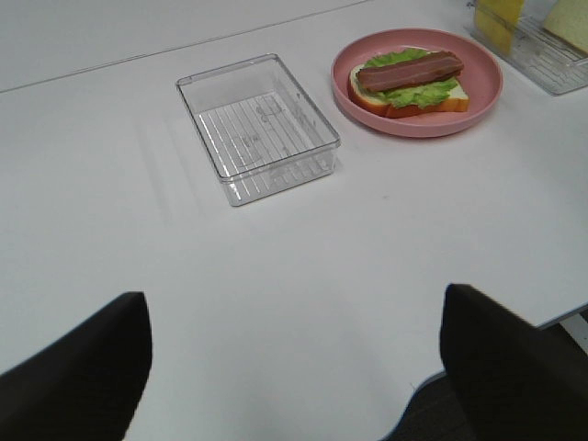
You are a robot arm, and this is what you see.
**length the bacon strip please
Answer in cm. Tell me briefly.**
I make the bacon strip about 13.3 centimeters.

